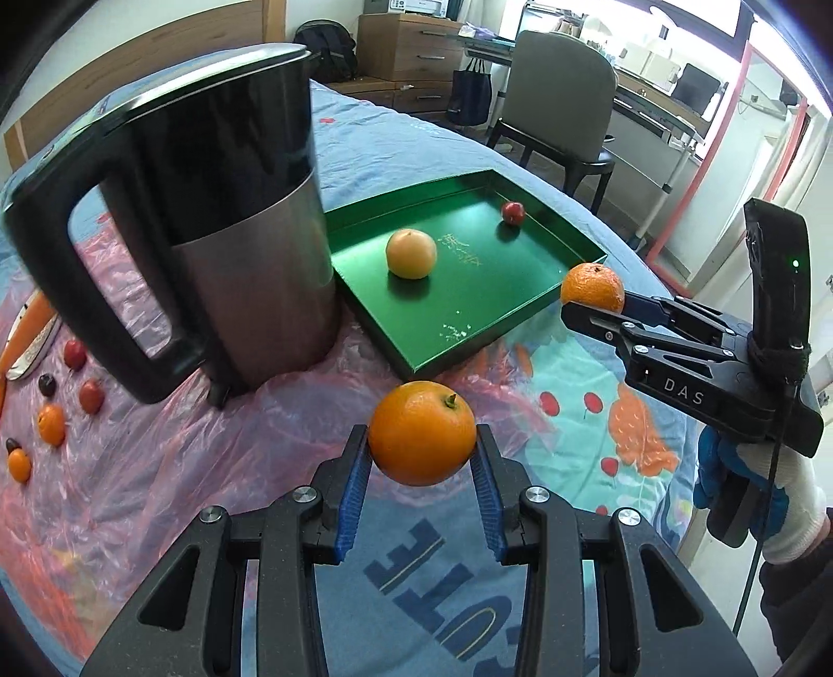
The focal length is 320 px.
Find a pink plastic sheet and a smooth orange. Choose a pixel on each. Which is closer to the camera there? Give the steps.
Pink plastic sheet: at (172, 469), depth ≈ 18.4 cm
Smooth orange: at (423, 433), depth ≈ 9.7 cm
Comparison: 9.7 < 18.4
Closer: smooth orange
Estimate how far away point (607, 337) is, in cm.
15.4
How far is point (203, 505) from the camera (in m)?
0.178
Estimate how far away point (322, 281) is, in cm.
22.4
